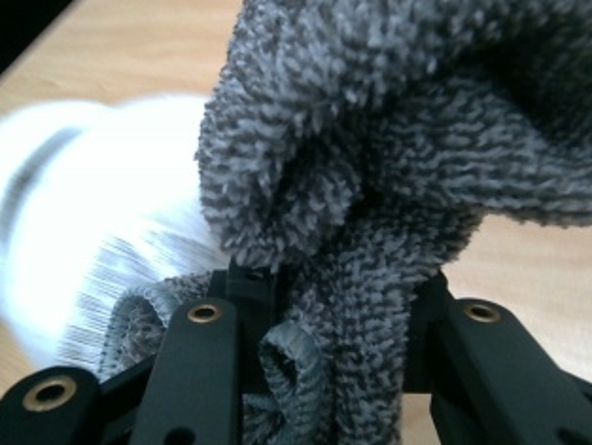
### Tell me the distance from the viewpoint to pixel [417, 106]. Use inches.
about 2.5 inches

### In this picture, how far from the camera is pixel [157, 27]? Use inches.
about 17.9 inches

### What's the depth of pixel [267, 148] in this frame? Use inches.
about 2.6 inches

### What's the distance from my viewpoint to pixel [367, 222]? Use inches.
about 3.0 inches

